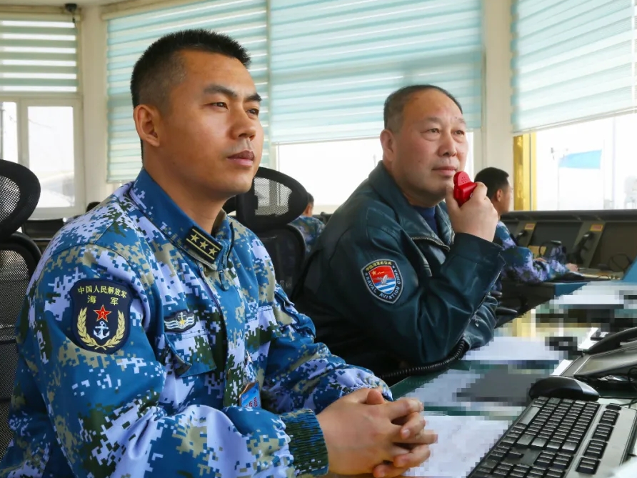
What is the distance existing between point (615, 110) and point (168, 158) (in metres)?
3.35

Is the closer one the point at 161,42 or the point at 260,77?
the point at 161,42

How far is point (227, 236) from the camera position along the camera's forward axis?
3.57ft

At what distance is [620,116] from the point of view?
3.77m

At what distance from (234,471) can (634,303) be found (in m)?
1.66

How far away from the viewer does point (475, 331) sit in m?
1.63

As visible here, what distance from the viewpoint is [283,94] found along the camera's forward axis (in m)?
5.43

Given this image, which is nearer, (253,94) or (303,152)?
(253,94)

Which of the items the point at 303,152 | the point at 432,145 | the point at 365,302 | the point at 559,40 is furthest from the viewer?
the point at 303,152

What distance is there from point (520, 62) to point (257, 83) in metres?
2.15

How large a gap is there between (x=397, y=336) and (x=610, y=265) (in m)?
2.47

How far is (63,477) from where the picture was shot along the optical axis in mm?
862

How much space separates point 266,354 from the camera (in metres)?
1.16

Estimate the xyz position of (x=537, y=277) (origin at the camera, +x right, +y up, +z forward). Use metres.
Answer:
(1.07, -0.19, 3.24)

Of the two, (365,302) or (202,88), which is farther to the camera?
(365,302)

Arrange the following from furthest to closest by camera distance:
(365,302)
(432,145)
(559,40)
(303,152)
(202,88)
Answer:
(303,152) > (559,40) > (432,145) > (365,302) > (202,88)

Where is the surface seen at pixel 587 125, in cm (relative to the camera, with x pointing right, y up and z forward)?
(164, 69, 403)

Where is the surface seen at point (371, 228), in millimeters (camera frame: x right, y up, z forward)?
(128, 26, 1581)

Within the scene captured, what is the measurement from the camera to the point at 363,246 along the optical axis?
1.56 meters

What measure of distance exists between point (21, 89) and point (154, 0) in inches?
59.5

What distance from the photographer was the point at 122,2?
6017 mm

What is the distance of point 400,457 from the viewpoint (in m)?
0.83

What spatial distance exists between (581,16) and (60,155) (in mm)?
4706
